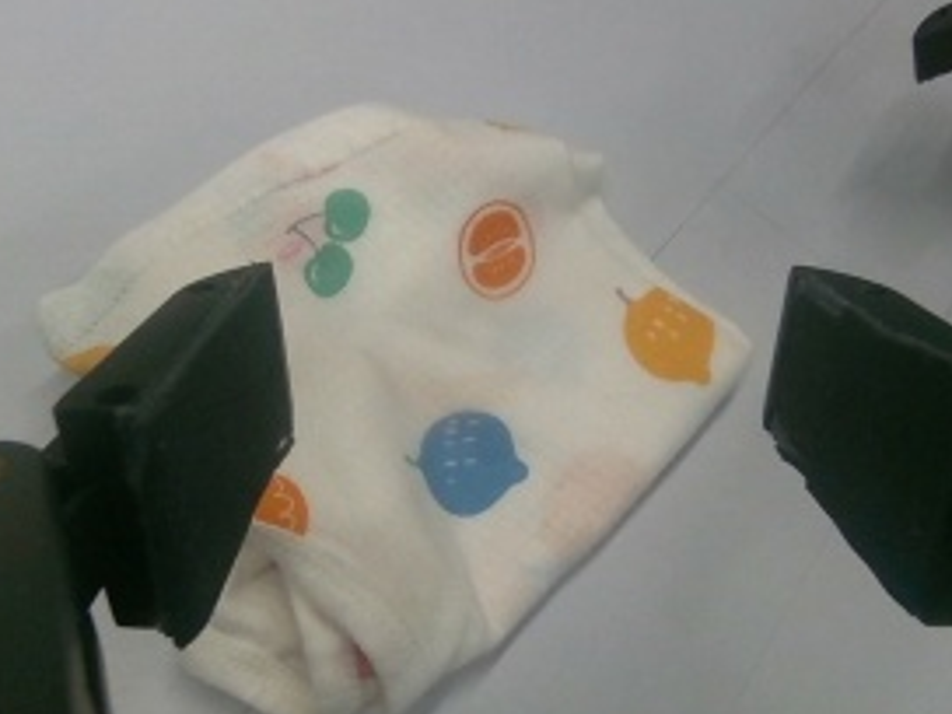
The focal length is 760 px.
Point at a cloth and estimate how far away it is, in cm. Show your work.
Location: (516, 369)
Endpoints: (233, 166), (536, 604)
Apparent size = sqrt((536 - 233)**2 + (604 - 166)**2) = 533 px
Physical size ~ 13.5 cm
Depth = focal length * physical size / apparent size = 760 * 13.5 / 533 = 19.2 cm
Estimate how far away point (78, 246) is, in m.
0.212
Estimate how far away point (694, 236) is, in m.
0.258
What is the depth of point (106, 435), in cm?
7.5
